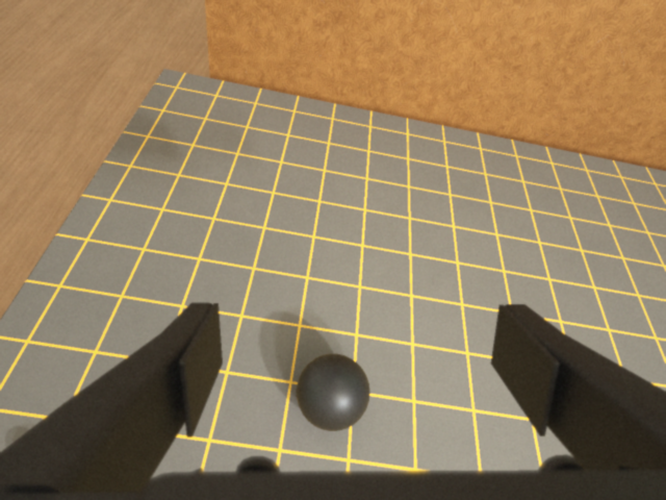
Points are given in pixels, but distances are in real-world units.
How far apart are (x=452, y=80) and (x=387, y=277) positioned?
1.388ft

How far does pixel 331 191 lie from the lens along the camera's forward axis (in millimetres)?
379

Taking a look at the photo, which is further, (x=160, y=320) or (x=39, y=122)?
(x=39, y=122)

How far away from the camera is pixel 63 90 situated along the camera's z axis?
1.507 meters

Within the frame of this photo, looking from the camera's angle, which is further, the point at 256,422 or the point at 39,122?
the point at 39,122

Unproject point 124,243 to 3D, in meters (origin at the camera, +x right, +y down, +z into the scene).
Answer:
(-0.152, -0.005, 0.311)

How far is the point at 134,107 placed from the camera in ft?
4.963

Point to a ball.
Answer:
[333,392]

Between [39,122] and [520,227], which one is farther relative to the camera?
[39,122]

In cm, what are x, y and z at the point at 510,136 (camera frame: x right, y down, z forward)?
(28.8, -18.4, 69.4)

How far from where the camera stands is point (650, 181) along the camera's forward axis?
0.471m

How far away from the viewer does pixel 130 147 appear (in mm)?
370

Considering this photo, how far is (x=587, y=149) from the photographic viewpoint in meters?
0.699

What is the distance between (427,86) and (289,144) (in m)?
0.328

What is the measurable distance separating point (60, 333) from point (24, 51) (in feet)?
6.047

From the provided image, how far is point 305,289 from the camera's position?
31.3 cm

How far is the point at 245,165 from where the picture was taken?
38.1 centimetres

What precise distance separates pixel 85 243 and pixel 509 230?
1.135ft
